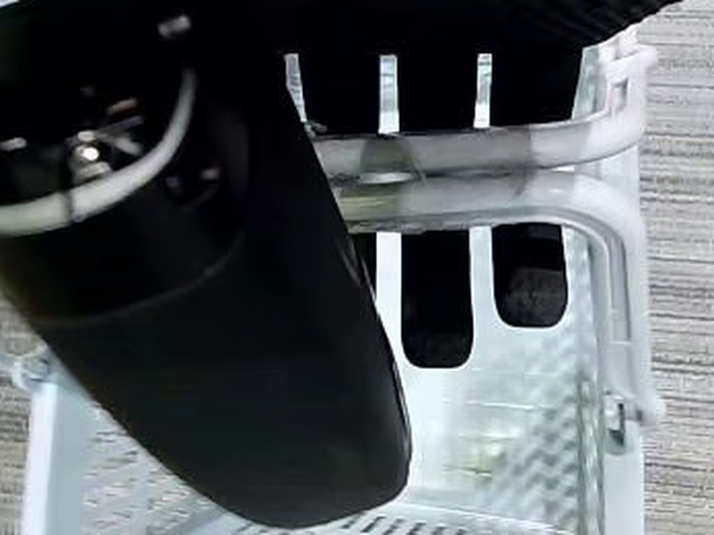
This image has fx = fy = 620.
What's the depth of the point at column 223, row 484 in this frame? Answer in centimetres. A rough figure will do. Estimated at 8 centimetres.
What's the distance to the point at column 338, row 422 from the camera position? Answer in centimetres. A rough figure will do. 8 centimetres, roughly.
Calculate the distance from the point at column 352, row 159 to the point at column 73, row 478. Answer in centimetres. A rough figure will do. Best guess: 30 centimetres.
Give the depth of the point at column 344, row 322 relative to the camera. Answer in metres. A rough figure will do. Close to 0.07 metres.
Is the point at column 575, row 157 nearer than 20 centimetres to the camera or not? Yes.
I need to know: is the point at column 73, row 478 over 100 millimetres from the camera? Yes.
